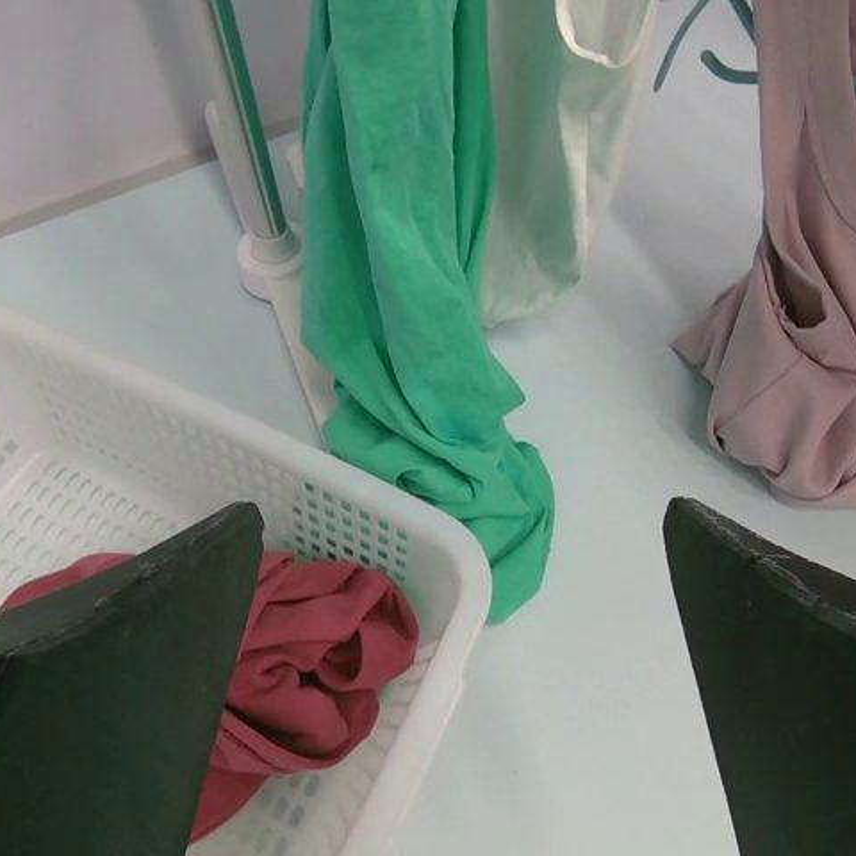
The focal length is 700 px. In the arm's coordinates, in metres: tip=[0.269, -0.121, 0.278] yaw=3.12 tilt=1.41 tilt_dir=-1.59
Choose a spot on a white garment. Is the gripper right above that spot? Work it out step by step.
White garment: at (567, 57)
Where the gripper would land: (464, 675)
Error right in the picture ≈ 0.052 m
Error up in the picture ≈ 0.274 m
Picture right, in the arm's axes = (cos(yaw), sin(yaw)) = (cos(3.12), sin(3.12)) = (-1.000, 0.022)
Picture up, in the arm's axes = (-sin(yaw), cos(yaw)) = (-0.022, -1.000)
Move = error right * picture right + error up * picture up = 0.052 * (-1.000, 0.022) + 0.274 * (-0.022, -1.000) = (-0.058, -0.273) m
Target = tip + move = (0.269, -0.121) + (-0.058, -0.273) = (0.211, -0.394) m
Length of the move = sqrt((-0.058)^2 + (-0.273)^2) = 0.279 m
Lined up (within 0.02 m)? 0.279 >= 0.02, so no
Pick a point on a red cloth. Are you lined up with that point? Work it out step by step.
Red cloth: at (330, 628)
Where the gripper would land: (464, 675)
Error right in the picture ≈ -0.062 m
Error up in the picture ≈ 0.026 m
Picture right, in the arm's axes = (cos(yaw), sin(yaw)) = (cos(3.12), sin(3.12)) = (-1.000, 0.022)
Picture up, in the arm's axes = (-sin(yaw), cos(yaw)) = (-0.022, -1.000)
Move = error right * picture right + error up * picture up = -0.062 * (-1.000, 0.022) + 0.026 * (-0.022, -1.000) = (0.061, -0.027) m
Target = tip + move = (0.269, -0.121) + (0.061, -0.027) = (0.330, -0.148) m
Length of the move = sqrt(0.061^2 + (-0.027)^2) = 0.067 m
Lined up (within 0.02 m)? 0.067 >= 0.02, so no
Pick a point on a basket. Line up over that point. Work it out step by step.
Basket: at (45, 453)
Where the gripper would land: (464, 675)
Error right in the picture ≈ -0.268 m
Error up in the picture ≈ 0.153 m
Picture right, in the arm's axes = (cos(yaw), sin(yaw)) = (cos(3.12), sin(3.12)) = (-1.000, 0.022)
Picture up, in the arm's axes = (-sin(yaw), cos(yaw)) = (-0.022, -1.000)
Move = error right * picture right + error up * picture up = -0.268 * (-1.000, 0.022) + 0.153 * (-0.022, -1.000) = (0.265, -0.159) m
Target = tip + move = (0.269, -0.121) + (0.265, -0.159) = (0.534, -0.280) m
Length of the move = sqrt(0.265^2 + (-0.159)^2) = 0.309 m
Lined up to begin with (within 0.02 m)? 0.309 >= 0.02, so no
